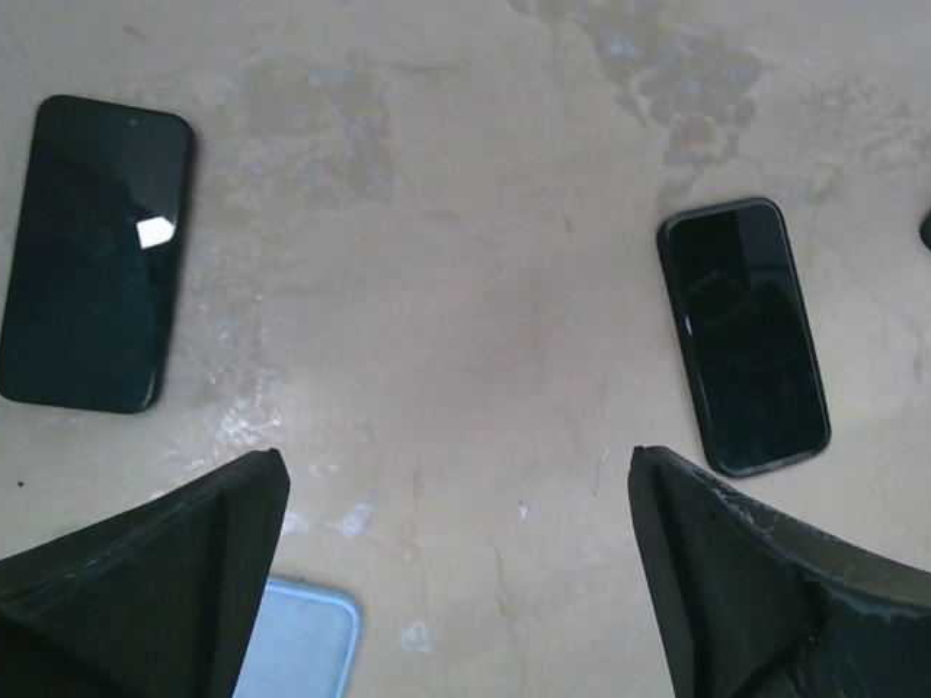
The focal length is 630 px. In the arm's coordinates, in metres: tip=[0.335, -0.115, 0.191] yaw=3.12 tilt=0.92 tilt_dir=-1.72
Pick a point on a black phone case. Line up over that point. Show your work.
Black phone case: pixel (738, 204)
Going straight down, the gripper lands at: (418, 431)
Gap right in the image ≈ 0.175 m
Gap up in the image ≈ 0.126 m
Image right, in the arm's axes = (cos(yaw), sin(yaw)) = (cos(3.12), sin(3.12)) = (-1.000, 0.022)
Image up, in the arm's axes = (-sin(yaw), cos(yaw)) = (-0.022, -1.000)
Move = gap right × image right + gap up × image up = 0.175 × (-1.000, 0.022) + 0.126 × (-0.022, -1.000) = (-0.178, -0.122) m
Goal = tip + move = (0.335, -0.115) + (-0.178, -0.122) = (0.157, -0.237) m
Distance to move = √((-0.178)² + (-0.122)²) = 0.216 m
Lined up to begin with (within 0.02 m)? 0.216 ≥ 0.02, so no
